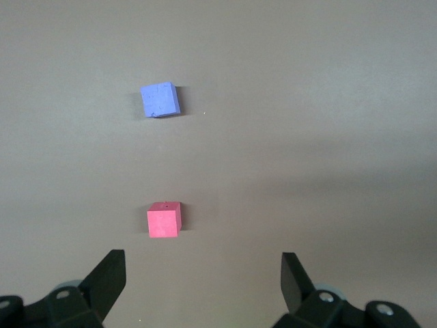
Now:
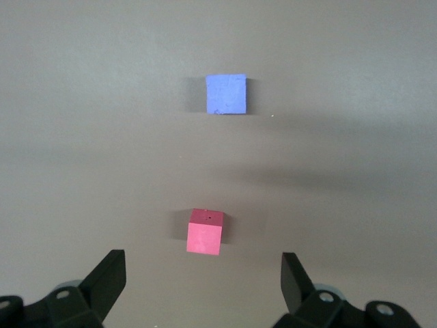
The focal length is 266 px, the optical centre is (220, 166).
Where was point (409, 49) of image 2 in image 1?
[300, 44]
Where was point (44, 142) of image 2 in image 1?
[21, 164]
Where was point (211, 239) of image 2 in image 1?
[168, 223]
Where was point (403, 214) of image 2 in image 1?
[332, 179]
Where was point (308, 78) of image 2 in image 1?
[226, 78]
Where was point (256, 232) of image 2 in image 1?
[211, 215]
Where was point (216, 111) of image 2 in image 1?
[152, 114]
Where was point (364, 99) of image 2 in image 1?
[276, 88]
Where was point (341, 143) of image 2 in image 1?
[265, 126]
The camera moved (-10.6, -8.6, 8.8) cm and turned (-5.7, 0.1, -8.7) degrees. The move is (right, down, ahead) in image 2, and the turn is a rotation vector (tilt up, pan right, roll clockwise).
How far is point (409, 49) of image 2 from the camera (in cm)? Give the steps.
Match in image 1: (300, 44)
Lens distortion: small
Corrected for the turn = (300, 44) rotated by (5.7, -0.1, 8.7) degrees = (324, 25)
Disparity in x = 324 − 409 = -85 px
Pixels from centre = 324 − 220 = 104 px
Depth = (focal length × move right − pixels from centre × move ahead) / disparity = (266 × (-10.6) − 104 × 8.8) / (-85) = (-2819.6 − 915.2) / (-85) = -3734.8 / (-85) = 43.9 cm
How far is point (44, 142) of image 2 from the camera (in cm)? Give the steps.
Match in image 1: (21, 164)
Lens distortion: small
Corrected for the turn = (21, 164) rotated by (5.7, -0.1, 8.7) degrees = (23, 107)
Disparity in y = 107 − 142 = -35 px
Pixels from centre = 107 − 166 = -59 px
Depth = (focal length × move down − pixels from centre × move ahead) / disparity = (266 × (-8.6) − (-59) × 8.8) / (-35) = (-2287.6 − (-519.2)) / (-35) = -1768.4 / (-35) = 50.5 cm
